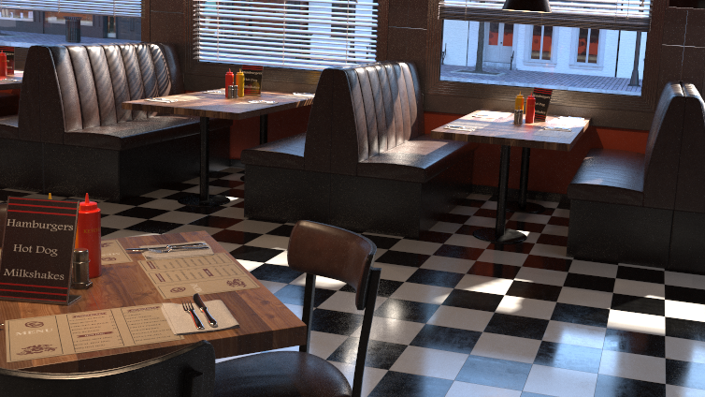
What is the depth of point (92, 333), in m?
1.963
